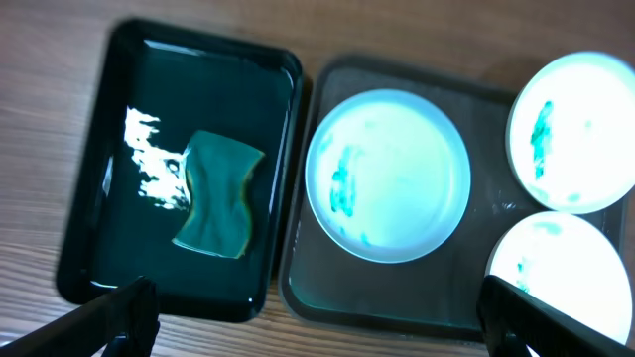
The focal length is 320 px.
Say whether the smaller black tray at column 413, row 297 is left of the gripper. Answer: No
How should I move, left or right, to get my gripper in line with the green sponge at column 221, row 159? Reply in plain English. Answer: Left, no doubt.
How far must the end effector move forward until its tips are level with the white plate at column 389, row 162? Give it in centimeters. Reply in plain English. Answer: Around 27.1 cm to go.
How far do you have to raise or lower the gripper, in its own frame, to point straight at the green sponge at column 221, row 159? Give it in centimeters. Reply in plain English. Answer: It's 4.9 cm down in the gripper's frame.
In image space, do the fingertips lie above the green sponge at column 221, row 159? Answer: No.
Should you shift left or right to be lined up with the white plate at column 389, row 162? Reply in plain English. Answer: Right, judging by the image.
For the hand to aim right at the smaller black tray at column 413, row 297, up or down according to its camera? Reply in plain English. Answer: Down, as the camera sees it.
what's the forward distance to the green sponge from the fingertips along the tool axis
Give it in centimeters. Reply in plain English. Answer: 22.2 cm more.
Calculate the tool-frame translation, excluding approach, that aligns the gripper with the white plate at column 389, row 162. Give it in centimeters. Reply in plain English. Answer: Shift 8.1 cm right and 7.3 cm down.
